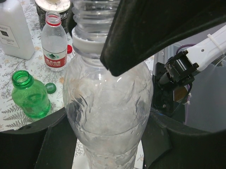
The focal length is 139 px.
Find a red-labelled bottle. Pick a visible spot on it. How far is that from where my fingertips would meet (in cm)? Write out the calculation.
Where the fingertips would meet: at (108, 102), depth ≈ 14.9 cm
Red-labelled bottle: at (54, 42), depth ≈ 32.7 cm
Ahead = object depth - fingertip depth = 32.7 - 14.9 = 17.8 cm
Right of the fingertips ≈ -13.0 cm
Down from the fingertips ≈ -12.1 cm
Straight-line distance = √(ahead² + right² + down²) = √(17.8² + (-13.0)² + (-12.1)²) = 25.1 cm
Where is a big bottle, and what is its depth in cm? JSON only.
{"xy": [106, 105], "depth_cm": 6.9}
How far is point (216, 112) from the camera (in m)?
0.501
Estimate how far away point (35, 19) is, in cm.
50.4
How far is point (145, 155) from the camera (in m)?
0.114
